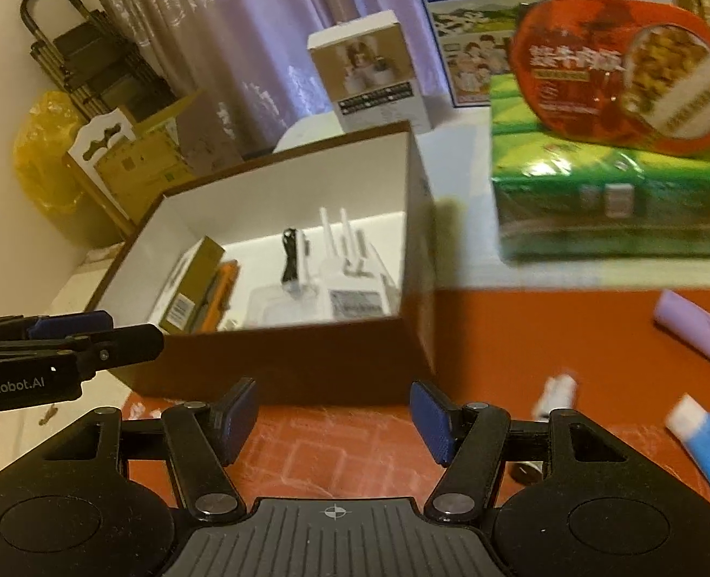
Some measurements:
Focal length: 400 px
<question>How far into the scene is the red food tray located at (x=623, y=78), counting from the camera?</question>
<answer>Maybe 24.7 cm.</answer>
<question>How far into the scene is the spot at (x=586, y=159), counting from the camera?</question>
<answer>Maybe 29.2 cm.</answer>
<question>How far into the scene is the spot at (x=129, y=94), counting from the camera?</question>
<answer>Maybe 154.2 cm.</answer>
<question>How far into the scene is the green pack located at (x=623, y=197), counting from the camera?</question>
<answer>Maybe 27.5 cm.</answer>
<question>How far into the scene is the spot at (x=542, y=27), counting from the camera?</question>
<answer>Maybe 26.4 cm.</answer>
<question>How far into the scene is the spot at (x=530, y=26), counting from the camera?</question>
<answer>Maybe 27.0 cm.</answer>
